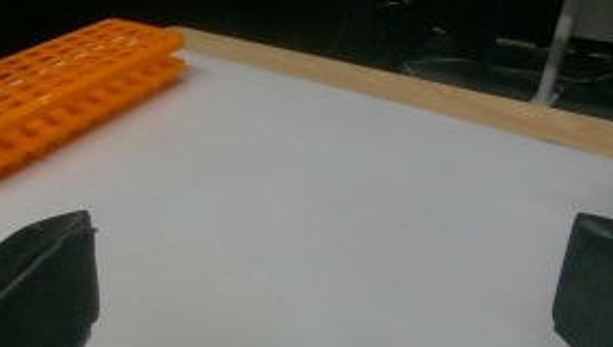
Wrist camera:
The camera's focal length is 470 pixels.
**What's the distance from my viewpoint to the point at [37, 254]?**
6.7 cm

**What is the true 3D distance from the point at [490, 18] to the orange rack at [46, 83]?**
155.6 cm

**Straight-line distance, the point at [577, 155] to the point at [570, 217]?**
7.9 cm

**Which one is closer to the lens, the point at [490, 18] or the orange rack at [46, 83], in this image?**
the orange rack at [46, 83]

**Which object, the point at [336, 300] or the point at [607, 31], has more distance to the camera?**
the point at [607, 31]

